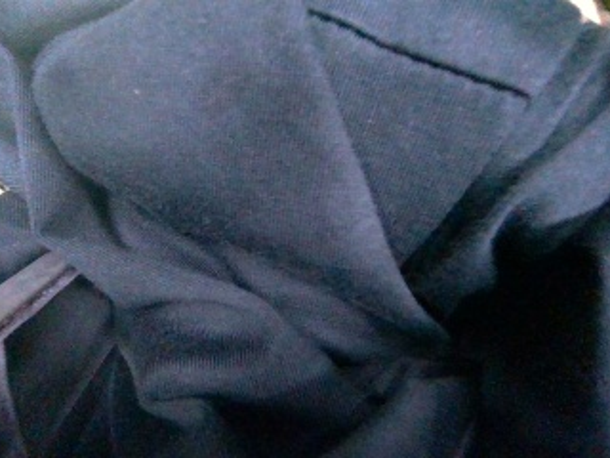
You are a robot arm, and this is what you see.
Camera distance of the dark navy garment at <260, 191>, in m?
Roughly 0.071 meters.
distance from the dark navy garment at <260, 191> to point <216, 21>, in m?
Roughly 0.029 meters.
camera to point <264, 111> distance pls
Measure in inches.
Roughly 2.7 inches.
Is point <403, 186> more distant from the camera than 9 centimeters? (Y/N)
N.
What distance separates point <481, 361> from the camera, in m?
Roughly 0.080 meters.
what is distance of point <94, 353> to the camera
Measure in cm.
Roughly 7.6 centimeters.
